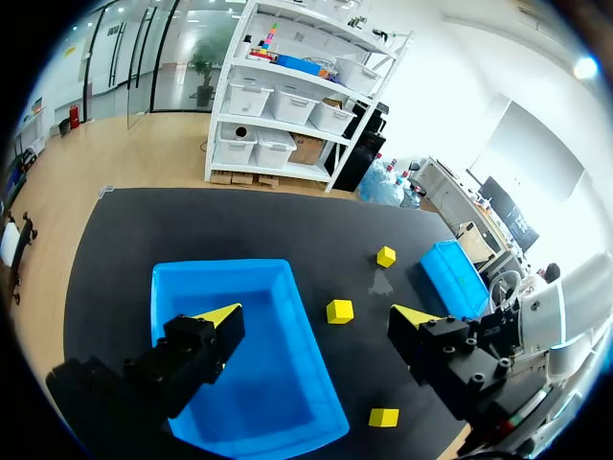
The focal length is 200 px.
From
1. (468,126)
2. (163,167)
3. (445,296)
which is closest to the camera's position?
(445,296)

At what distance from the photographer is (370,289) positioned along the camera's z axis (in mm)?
369

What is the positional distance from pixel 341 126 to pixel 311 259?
1396 mm

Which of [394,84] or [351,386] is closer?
[351,386]

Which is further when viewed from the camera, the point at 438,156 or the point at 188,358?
the point at 438,156

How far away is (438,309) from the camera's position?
0.406m

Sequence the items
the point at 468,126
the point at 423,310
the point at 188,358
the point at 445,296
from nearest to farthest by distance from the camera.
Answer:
1. the point at 188,358
2. the point at 423,310
3. the point at 445,296
4. the point at 468,126

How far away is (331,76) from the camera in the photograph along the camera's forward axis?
118.6 cm

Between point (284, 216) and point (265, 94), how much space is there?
3.609ft

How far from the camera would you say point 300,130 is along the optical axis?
1.332m

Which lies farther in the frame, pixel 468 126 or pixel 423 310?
pixel 468 126

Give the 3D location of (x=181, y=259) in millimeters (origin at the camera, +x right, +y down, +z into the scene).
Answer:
(-206, 38, 259)

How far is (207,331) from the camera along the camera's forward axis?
0.067m

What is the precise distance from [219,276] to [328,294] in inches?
7.06

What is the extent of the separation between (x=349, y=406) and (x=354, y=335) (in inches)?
4.71

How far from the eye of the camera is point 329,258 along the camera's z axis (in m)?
0.383

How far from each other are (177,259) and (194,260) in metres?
0.029

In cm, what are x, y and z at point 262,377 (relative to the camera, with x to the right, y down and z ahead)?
(-6.7, 18.0, 20.2)

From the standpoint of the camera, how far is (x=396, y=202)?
167.0 centimetres

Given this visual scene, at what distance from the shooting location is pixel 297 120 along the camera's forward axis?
129.0cm

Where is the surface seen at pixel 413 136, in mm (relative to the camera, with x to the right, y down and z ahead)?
(1385, -1389, 2390)

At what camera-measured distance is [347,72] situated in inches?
43.79

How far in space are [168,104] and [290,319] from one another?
3.199 meters
